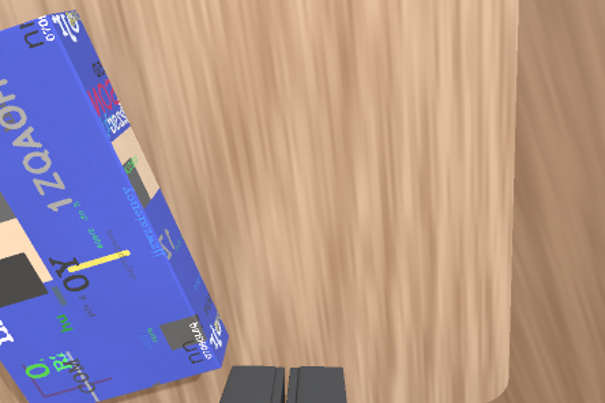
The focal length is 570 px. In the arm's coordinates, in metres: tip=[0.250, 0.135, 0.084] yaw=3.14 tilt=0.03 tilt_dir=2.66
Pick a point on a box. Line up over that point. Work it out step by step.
Box: at (41, 213)
Spot straight below the gripper: (300, 213)
Offset right in the image ≈ -0.076 m
Offset up in the image ≈ 0.009 m
Image right, in the arm's axes = (cos(yaw), sin(yaw)) = (cos(3.14), sin(3.14)) = (-1.000, 0.002)
Image up, in the arm's axes = (-sin(yaw), cos(yaw)) = (-0.002, -1.000)
Move = offset right × image right + offset up × image up = -0.076 × (-1.000, 0.002) + 0.009 × (-0.002, -1.000) = (0.076, -0.009) m
Goal = tip + move = (0.250, 0.135) + (0.076, -0.009) = (0.326, 0.126) m
Distance to move = √(0.076² + (-0.009)²) = 0.077 m
Lined up to begin with (within 0.02 m)? 0.077 ≥ 0.02, so no
